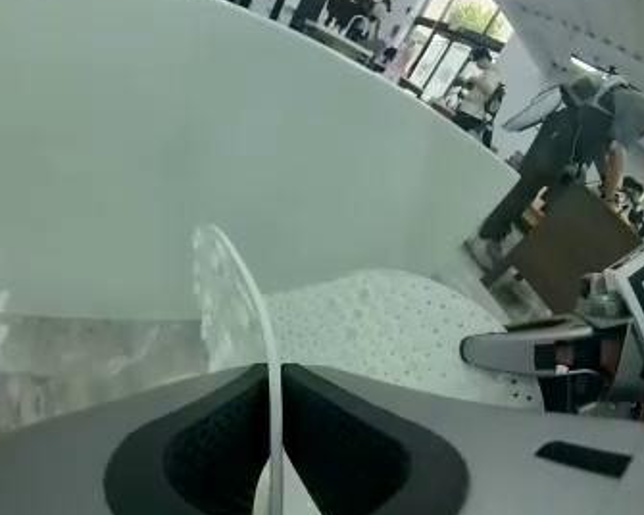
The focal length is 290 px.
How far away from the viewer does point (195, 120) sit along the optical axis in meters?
0.278

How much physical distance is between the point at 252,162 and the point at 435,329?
285 mm

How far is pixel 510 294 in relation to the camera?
184.9cm

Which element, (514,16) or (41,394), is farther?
(514,16)

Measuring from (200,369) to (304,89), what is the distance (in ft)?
1.747

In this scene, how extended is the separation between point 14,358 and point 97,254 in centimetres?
26.9

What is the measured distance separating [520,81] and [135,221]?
7146mm

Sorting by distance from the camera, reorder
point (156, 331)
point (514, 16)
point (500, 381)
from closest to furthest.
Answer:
point (500, 381) → point (156, 331) → point (514, 16)

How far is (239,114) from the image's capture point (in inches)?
11.68

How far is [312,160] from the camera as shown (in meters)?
0.397

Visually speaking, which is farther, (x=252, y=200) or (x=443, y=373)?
(x=252, y=200)

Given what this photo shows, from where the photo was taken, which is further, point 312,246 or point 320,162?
point 312,246

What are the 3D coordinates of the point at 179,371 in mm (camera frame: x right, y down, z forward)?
(-266, 229, 510)

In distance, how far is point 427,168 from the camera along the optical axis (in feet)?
1.703

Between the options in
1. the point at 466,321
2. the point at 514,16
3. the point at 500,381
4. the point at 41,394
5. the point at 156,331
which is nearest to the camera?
the point at 500,381

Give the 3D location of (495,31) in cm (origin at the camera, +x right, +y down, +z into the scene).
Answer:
(399.2, -468.2, 487.4)

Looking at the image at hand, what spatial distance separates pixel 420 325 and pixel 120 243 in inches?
15.85

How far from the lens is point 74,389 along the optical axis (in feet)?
1.229

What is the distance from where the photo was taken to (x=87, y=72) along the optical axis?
18.6 cm

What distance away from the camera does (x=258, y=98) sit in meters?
0.292

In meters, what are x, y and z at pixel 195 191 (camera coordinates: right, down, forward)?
(-0.167, -0.086, 0.354)

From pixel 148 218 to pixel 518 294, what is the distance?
7.459ft

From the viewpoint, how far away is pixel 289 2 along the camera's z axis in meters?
2.299
